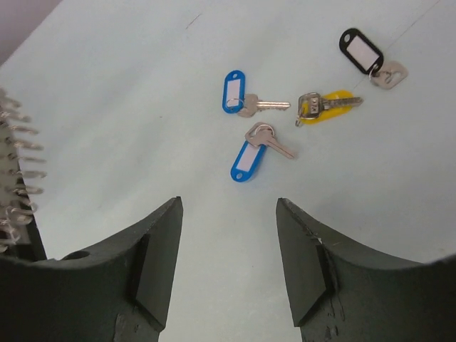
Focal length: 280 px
Operator: Tap the blue-tagged key at (235, 80) on its side farthest from the yellow key at (340, 94). Does it scoot left or right as the camera sees it?
Robot: Right
Operator: Nudging the yellow-tagged key at (315, 114) sideways with fingers on its left side in the camera's view: toward the gripper or away from the gripper?
Robot: Away from the gripper
Operator: From the camera's view, the blue-tagged key at (235, 80) is not on which side of the yellow-tagged key at (315, 114): left or right?
Robot: Right
Operator: Where would you grab the yellow key at (340, 94), its right or left side, to pull it out toward the nearest side edge of the image?
Robot: Right
